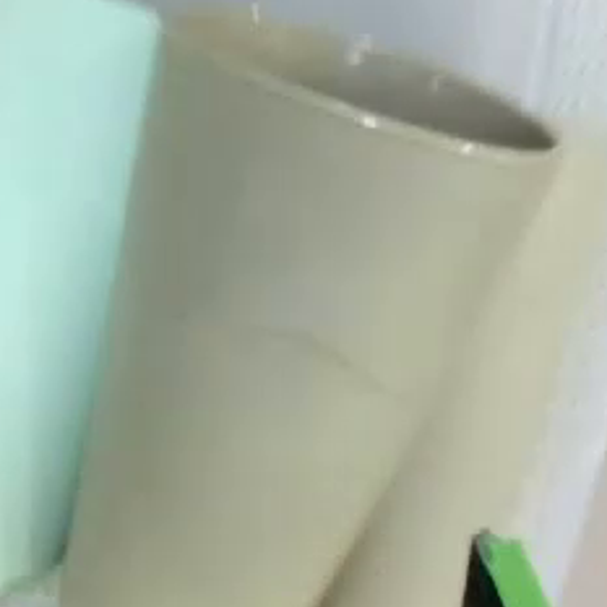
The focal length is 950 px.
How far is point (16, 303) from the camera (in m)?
0.22
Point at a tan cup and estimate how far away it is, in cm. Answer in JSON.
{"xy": [334, 196], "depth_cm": 15.9}
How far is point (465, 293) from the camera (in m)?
0.18
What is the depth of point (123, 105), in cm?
21.1
